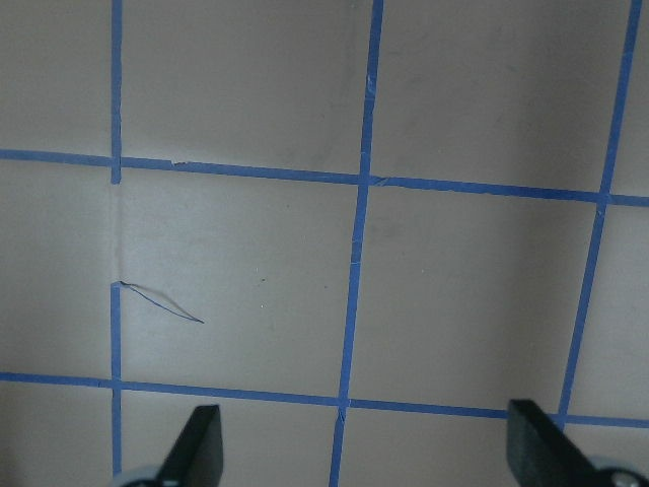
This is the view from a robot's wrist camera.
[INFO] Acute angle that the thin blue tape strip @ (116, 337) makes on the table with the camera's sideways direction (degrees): 85°
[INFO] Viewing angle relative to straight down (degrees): 11°
